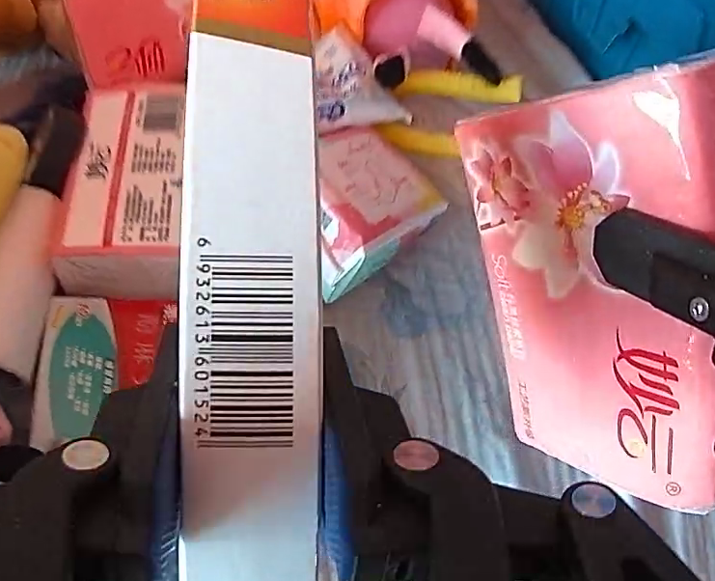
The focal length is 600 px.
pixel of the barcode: (x=249, y=273)
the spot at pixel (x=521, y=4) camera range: 45.0cm
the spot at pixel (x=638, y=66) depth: 32.0cm
